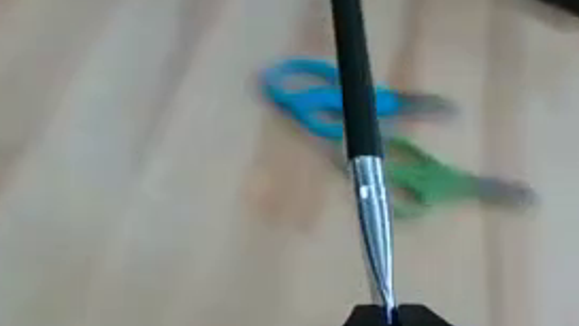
closer to camera (the surface at [41, 94] vs the surface at [552, 77]): surface at [41, 94]
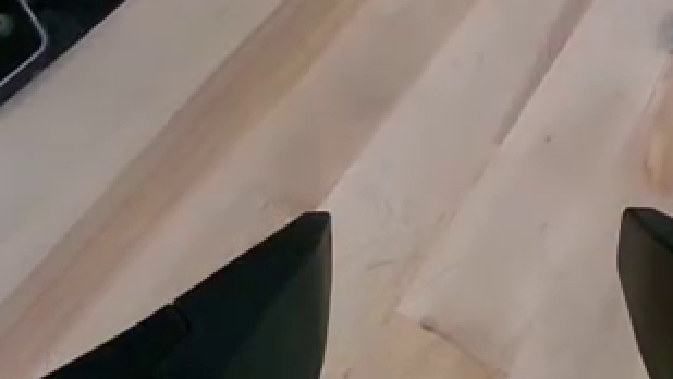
closer to camera (the surface at [617, 349] vs the surface at [153, 29]): surface at [617, 349]
